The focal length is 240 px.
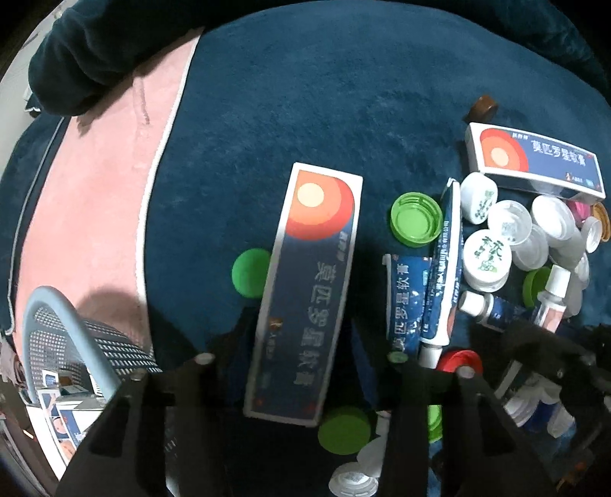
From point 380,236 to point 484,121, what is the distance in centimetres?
13.0

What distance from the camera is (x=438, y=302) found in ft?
0.34

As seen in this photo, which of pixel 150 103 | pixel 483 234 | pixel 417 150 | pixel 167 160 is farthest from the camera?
pixel 150 103

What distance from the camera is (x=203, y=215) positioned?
0.495 ft

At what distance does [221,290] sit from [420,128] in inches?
6.87

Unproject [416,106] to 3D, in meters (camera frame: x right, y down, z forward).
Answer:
(0.086, -0.115, 0.140)

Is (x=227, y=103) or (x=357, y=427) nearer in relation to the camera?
(x=357, y=427)

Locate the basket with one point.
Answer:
(50, 317)

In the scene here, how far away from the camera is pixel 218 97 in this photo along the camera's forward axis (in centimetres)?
17.8

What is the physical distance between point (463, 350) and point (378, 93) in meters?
0.19

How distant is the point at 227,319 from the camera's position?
0.13 metres

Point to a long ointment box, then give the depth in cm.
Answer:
(305, 290), 10.2 cm

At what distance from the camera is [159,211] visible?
159 millimetres

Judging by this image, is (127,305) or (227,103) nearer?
(127,305)

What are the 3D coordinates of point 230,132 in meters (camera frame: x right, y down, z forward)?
(-0.060, -0.099, 0.164)

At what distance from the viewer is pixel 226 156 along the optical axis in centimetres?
15.9

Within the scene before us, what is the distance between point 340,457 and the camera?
0.337ft

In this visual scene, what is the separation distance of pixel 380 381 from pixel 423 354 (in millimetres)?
52

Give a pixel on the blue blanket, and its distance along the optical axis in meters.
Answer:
[305, 114], 0.154 meters

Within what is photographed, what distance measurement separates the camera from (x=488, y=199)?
0.332 ft
